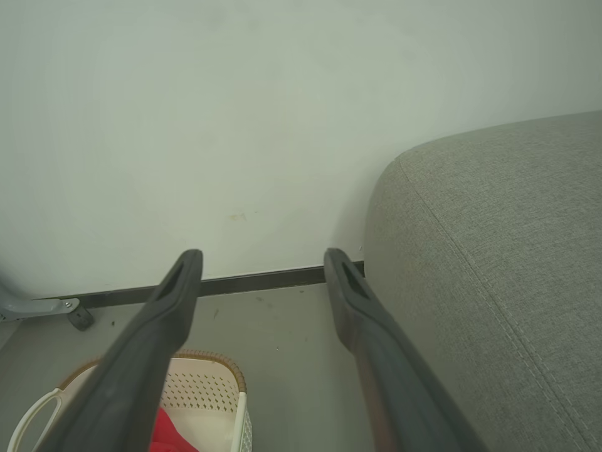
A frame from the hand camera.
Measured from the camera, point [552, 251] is 23.3 centimetres away.
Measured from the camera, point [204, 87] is 45.7 centimetres away.
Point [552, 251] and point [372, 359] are 23.4 centimetres apart.
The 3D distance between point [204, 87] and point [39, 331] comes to 72.9 centimetres.
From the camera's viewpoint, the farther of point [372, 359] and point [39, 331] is point [39, 331].
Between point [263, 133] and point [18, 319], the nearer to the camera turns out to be point [263, 133].
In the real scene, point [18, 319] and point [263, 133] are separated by 80.7 centimetres, point to point.
